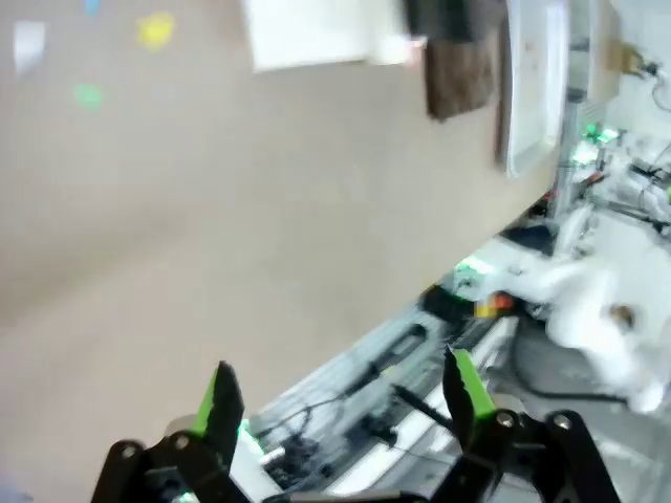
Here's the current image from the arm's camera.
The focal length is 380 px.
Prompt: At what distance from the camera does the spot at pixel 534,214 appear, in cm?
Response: 198

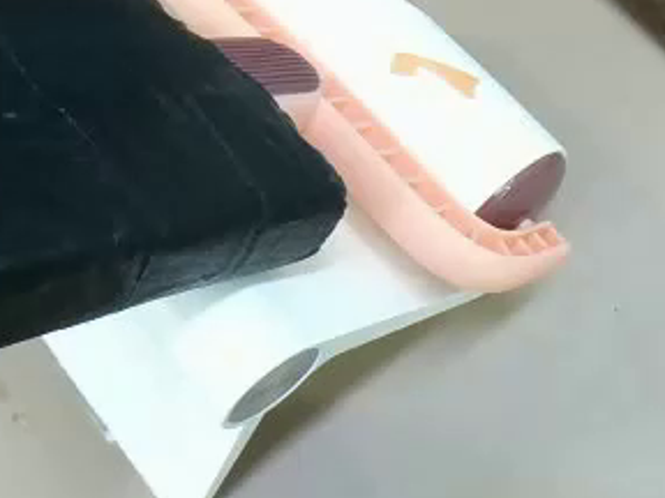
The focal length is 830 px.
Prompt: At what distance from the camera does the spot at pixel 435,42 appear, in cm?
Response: 21

